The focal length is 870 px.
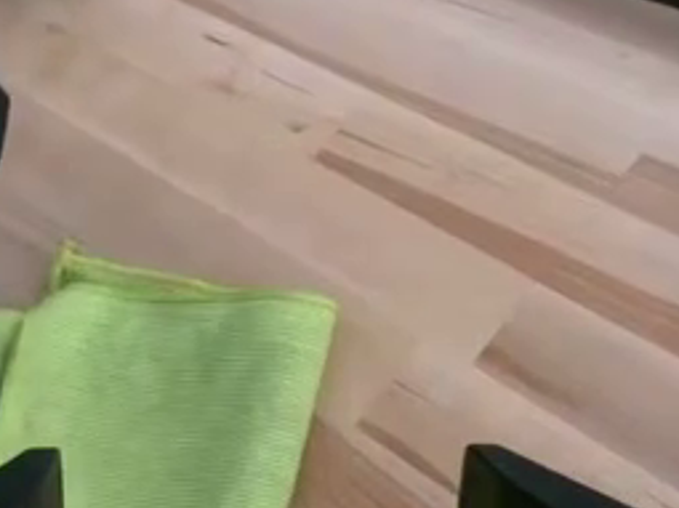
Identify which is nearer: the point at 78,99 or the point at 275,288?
the point at 275,288

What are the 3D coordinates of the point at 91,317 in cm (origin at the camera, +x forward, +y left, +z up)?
(37.9, 11.3, -2.9)

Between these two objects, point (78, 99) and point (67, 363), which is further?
point (78, 99)

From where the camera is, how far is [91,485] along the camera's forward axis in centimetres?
34.5

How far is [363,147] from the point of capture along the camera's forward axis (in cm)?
40.4

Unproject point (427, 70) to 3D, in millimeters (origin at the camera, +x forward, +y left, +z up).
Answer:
(418, -37, 83)

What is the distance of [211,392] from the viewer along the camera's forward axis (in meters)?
0.357

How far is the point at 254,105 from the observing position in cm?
42.3

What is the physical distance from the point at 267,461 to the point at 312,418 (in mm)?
25

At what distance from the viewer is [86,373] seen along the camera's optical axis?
0.368m

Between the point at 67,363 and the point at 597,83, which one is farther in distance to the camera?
the point at 597,83

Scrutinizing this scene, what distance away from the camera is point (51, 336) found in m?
0.372

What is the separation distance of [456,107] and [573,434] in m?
0.155

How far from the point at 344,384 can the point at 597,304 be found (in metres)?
0.103

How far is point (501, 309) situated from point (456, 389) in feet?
0.125

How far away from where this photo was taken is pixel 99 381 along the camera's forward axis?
1.201 feet

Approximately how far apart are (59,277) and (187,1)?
0.165 metres

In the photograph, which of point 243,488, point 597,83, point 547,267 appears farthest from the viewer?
point 597,83

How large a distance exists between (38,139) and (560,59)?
25.1cm

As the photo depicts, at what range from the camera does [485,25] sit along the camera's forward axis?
425 mm

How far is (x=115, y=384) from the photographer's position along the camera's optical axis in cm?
36.5

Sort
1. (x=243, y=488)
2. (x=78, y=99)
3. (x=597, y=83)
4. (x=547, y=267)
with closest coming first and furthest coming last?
(x=243, y=488), (x=547, y=267), (x=597, y=83), (x=78, y=99)

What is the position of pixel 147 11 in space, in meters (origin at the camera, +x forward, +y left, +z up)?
(0.458, 0.103, 0.128)
